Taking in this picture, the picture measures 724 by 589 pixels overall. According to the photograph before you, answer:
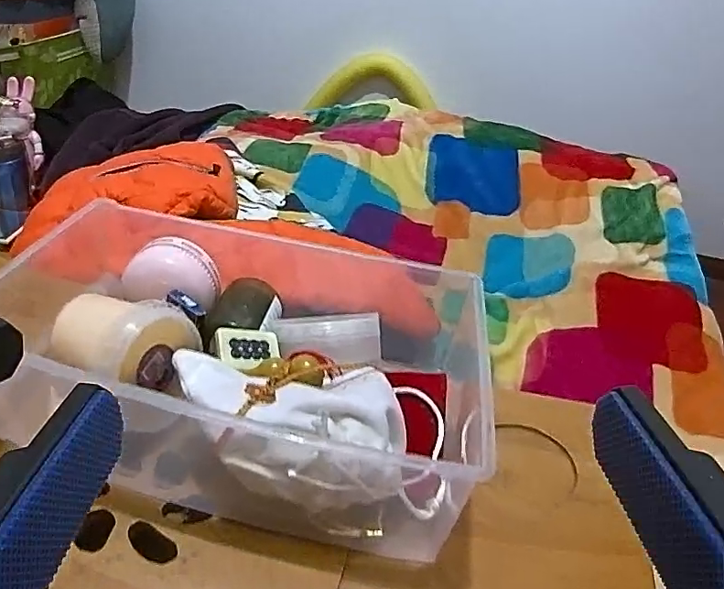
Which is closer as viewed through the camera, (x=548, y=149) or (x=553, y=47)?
(x=548, y=149)

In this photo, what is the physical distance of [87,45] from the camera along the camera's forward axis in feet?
5.111

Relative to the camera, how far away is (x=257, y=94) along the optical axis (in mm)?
1773

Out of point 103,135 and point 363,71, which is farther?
point 363,71

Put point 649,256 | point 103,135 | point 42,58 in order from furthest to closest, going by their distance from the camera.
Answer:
point 42,58 > point 103,135 > point 649,256

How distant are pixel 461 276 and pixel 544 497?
0.139 m

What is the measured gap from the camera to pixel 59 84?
1483 millimetres

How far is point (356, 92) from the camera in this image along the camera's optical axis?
5.547ft

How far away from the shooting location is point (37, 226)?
1.602ft

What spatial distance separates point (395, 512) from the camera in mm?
226

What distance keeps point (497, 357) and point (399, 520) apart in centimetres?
41.8

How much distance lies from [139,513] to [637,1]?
5.661 feet

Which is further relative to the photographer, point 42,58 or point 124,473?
point 42,58

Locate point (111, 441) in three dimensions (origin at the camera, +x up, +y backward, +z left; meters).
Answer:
(-0.030, -0.101, 0.049)

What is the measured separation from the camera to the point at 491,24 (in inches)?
59.09

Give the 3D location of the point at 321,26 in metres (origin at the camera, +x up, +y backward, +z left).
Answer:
(0.823, -1.605, 0.124)

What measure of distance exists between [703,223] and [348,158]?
1.473 meters

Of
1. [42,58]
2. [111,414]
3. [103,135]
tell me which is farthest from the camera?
[42,58]

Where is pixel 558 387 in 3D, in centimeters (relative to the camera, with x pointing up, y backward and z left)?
(-9.8, -55.2, -20.1)

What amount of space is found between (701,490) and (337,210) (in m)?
0.741

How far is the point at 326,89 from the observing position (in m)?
1.702

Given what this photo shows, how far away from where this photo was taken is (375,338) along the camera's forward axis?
31.3 centimetres

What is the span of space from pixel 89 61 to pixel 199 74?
1.274 feet
